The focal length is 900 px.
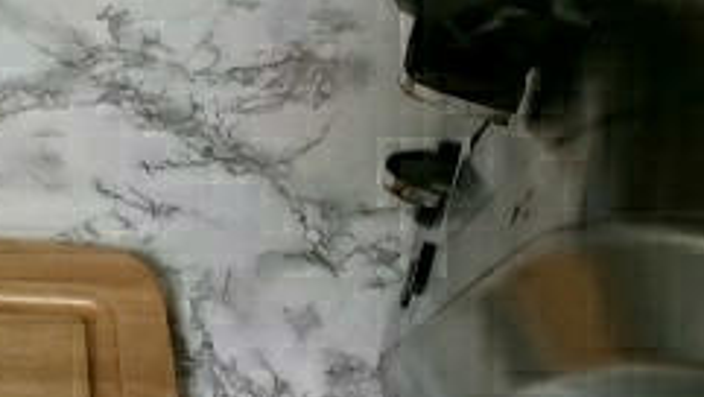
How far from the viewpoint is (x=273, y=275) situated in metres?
0.312

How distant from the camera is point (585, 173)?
15.9cm

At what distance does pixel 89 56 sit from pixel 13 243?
8.2 centimetres

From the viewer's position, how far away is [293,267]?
1.030 feet

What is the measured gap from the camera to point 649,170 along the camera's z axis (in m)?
0.150

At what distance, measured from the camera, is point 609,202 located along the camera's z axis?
15.2 cm

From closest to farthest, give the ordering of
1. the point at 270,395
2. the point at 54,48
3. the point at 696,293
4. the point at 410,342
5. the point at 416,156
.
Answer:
the point at 696,293 < the point at 410,342 < the point at 416,156 < the point at 270,395 < the point at 54,48

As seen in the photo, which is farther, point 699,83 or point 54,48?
point 54,48

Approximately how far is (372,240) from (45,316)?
114 mm

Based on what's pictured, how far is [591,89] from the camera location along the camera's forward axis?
16.8 cm

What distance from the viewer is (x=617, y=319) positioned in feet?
0.491

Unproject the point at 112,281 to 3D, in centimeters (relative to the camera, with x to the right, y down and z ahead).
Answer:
(-7.5, 2.6, 28.3)

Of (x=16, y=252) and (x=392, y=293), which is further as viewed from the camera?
(x=392, y=293)

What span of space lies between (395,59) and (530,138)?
0.173 metres

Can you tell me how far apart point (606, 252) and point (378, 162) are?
0.613 feet

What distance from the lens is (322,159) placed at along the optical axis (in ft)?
1.085

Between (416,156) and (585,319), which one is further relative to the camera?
(416,156)

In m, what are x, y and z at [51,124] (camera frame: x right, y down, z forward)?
(-0.107, -0.026, 0.318)

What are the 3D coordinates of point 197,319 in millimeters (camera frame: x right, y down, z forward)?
(-52, 41, 302)

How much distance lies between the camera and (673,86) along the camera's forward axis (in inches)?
6.04

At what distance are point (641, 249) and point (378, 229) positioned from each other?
7.16 inches

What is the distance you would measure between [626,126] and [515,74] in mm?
42

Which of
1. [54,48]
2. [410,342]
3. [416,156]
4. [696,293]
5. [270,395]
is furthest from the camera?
[54,48]
